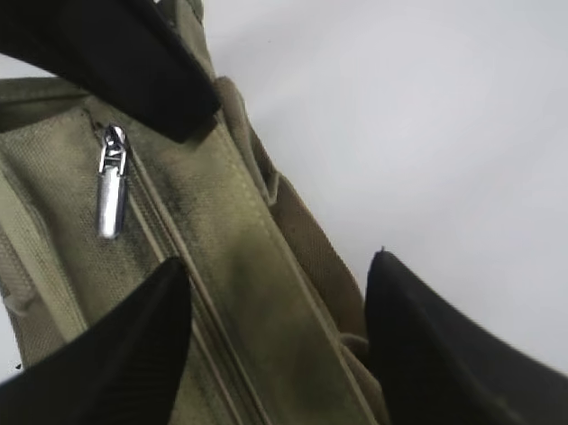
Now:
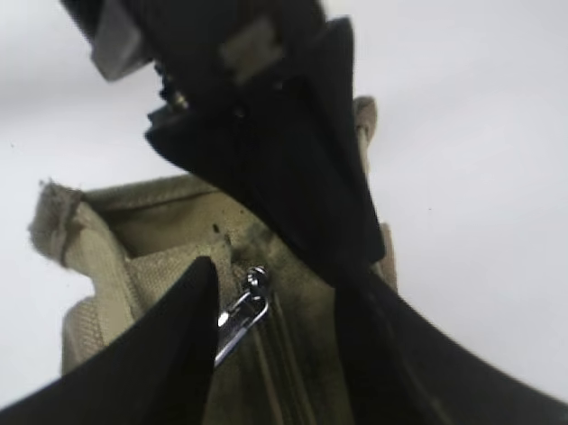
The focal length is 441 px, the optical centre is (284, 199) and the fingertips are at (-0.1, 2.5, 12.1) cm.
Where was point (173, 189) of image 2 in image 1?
[47, 88]
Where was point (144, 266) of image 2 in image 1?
[11, 139]
